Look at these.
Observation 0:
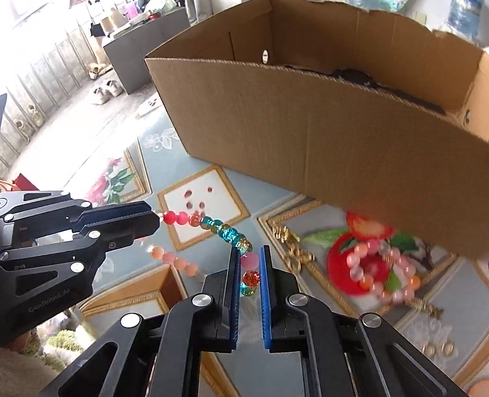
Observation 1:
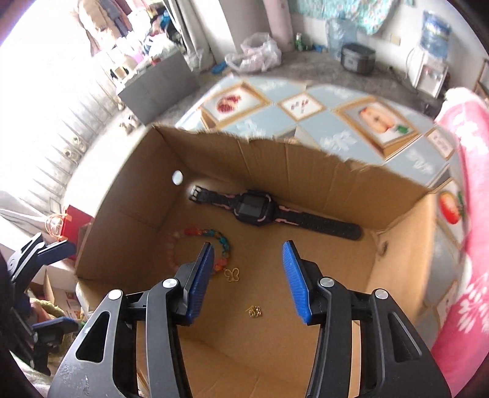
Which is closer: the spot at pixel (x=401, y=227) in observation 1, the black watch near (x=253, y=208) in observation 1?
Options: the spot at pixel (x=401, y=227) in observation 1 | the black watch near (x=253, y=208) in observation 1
the spot at pixel (x=401, y=227) in observation 1
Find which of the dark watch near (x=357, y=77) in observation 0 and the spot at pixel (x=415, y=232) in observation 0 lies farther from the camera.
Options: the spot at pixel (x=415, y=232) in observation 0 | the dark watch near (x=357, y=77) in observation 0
the dark watch near (x=357, y=77) in observation 0
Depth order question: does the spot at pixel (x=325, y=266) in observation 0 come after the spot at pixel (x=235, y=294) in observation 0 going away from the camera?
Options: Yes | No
Yes
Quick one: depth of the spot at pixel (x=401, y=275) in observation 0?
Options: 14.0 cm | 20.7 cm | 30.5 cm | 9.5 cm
14.0 cm
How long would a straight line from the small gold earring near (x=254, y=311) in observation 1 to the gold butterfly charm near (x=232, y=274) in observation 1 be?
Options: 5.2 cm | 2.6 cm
5.2 cm
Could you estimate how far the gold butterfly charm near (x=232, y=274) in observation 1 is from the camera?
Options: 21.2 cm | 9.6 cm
21.2 cm
